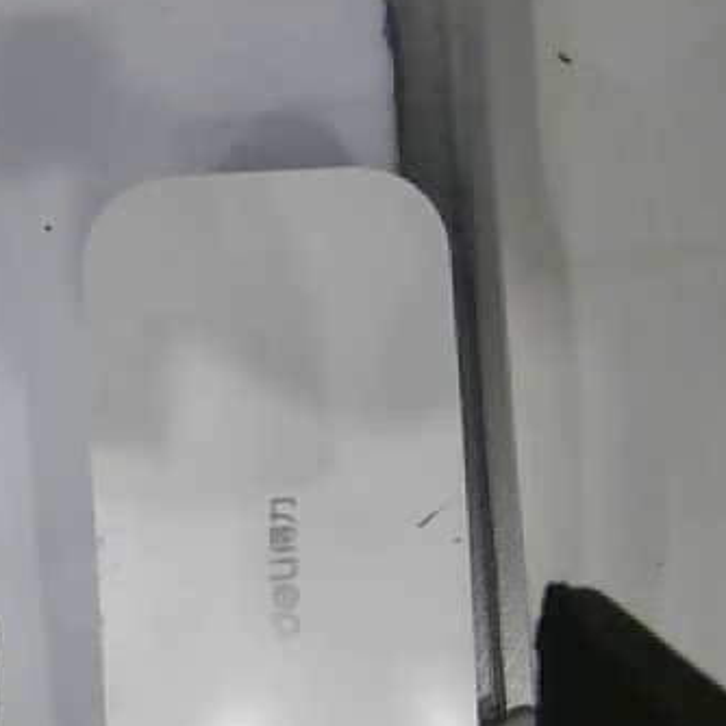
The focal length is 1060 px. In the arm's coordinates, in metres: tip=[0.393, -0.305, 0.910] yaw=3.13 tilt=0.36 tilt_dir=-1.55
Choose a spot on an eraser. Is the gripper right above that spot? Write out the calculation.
Eraser: pixel (279, 555)
Spot straight below the gripper: (257, 575)
Offset right in the image ≈ 0.003 m
Offset up in the image ≈ 0.003 m
Image right, in the arm's axes = (cos(yaw), sin(yaw)) = (cos(3.13), sin(3.13)) = (-1.000, 0.012)
Image up, in the arm's axes = (-sin(yaw), cos(yaw)) = (-0.012, -1.000)
Move = offset right × image right + offset up × image up = 0.003 × (-1.000, 0.012) + 0.003 × (-0.012, -1.000) = (-0.003, -0.003) m
New position = tip + move = (0.393, -0.305) + (-0.003, -0.003) = (0.390, -0.308) m
Distance to move = √((-0.003)² + (-0.003)²) = 0.004 m
Lined up (within 0.02 m)? 0.004 < 0.02, so yes
